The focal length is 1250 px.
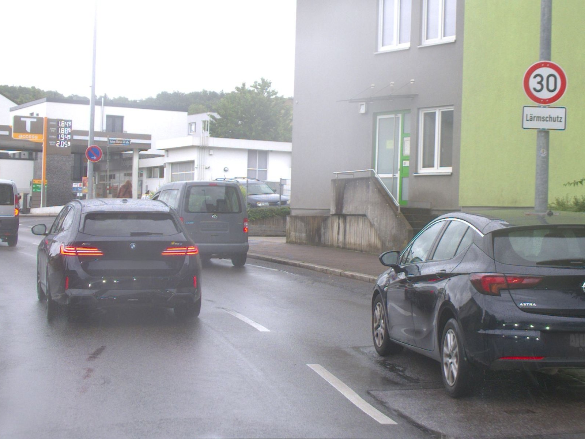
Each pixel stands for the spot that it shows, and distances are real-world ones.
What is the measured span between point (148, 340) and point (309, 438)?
6361 mm

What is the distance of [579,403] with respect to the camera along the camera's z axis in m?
8.85

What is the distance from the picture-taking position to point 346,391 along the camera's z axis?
10221mm

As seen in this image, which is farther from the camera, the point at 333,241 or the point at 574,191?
the point at 333,241

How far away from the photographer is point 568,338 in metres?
8.81

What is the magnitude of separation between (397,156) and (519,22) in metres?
7.93

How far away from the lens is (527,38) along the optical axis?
25.2 meters

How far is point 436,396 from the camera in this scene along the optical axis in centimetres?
996

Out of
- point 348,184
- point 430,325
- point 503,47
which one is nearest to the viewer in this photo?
point 430,325

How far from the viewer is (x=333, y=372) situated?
37.6ft

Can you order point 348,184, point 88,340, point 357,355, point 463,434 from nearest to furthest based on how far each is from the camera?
point 463,434 < point 357,355 < point 88,340 < point 348,184

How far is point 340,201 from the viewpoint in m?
34.7

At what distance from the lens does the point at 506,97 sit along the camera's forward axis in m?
25.7

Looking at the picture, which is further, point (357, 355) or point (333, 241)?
point (333, 241)

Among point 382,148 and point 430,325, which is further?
point 382,148

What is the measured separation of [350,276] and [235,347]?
9.27 meters

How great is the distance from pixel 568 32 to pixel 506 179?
10.6 ft

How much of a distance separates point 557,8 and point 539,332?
1691 cm

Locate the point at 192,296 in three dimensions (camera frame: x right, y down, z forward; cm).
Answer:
(-116, 89, 1453)

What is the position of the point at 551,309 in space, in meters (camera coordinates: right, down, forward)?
(1.83, 0.63, 8.87)

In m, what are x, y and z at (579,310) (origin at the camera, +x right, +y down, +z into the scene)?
(2.03, 0.64, 8.90)

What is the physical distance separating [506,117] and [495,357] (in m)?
17.3

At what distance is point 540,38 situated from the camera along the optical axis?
983 inches
